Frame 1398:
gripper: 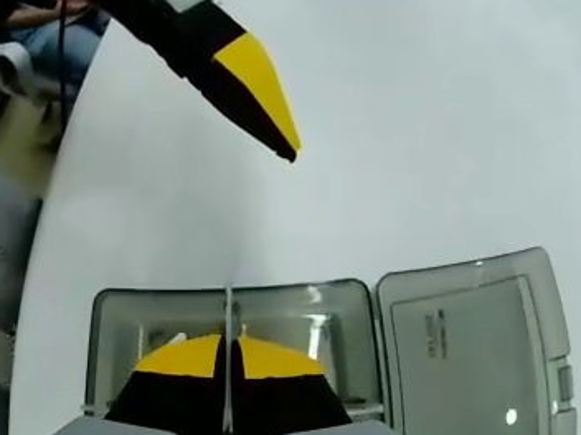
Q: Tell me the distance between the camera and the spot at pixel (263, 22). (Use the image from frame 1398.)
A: 30.6 cm
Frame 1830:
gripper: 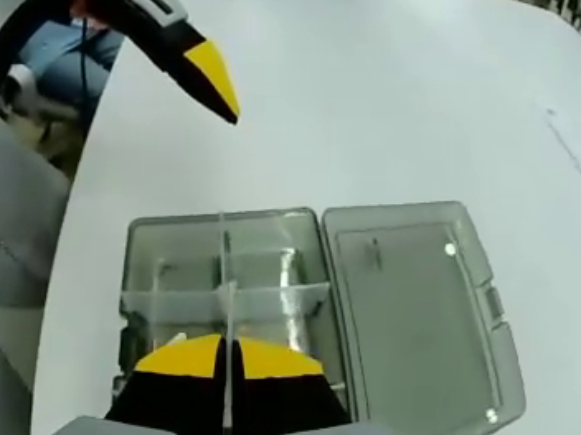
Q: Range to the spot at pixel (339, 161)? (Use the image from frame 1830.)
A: 29.8 cm
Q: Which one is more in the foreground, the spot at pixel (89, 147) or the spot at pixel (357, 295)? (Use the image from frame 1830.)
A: The spot at pixel (357, 295)
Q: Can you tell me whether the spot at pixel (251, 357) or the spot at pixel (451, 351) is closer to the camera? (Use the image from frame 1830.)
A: The spot at pixel (251, 357)
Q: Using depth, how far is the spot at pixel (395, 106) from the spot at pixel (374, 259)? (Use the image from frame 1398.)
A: 12.7 cm
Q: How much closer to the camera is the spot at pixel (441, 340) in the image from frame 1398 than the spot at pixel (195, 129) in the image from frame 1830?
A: 16.6 cm
